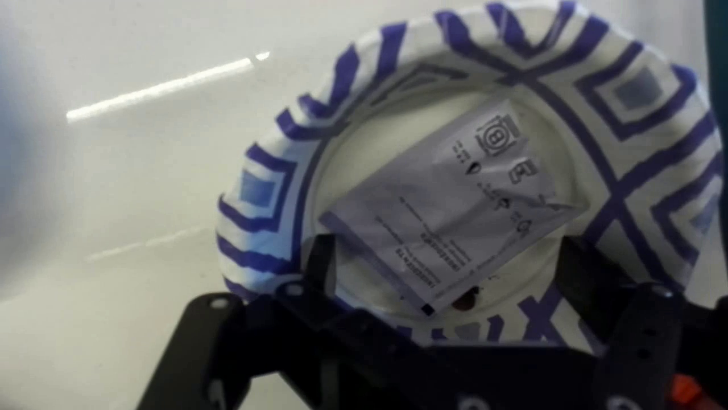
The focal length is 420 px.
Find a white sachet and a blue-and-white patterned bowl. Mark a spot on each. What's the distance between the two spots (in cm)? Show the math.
White sachet: at (455, 200), depth ~ 14.9 cm
Blue-and-white patterned bowl: at (642, 150), depth ~ 11.6 cm
Gap across the image ~ 4.7 cm
Depth gap = 14.9 - 11.6 = 3.3 cm
Total distance = sqrt(gap across the image**2 + depth gap**2) = sqrt(4.7**2 + 3.3**2) = 5.7 cm
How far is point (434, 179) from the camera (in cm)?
14.7
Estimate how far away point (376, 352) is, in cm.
8.4
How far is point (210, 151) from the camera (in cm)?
14.5
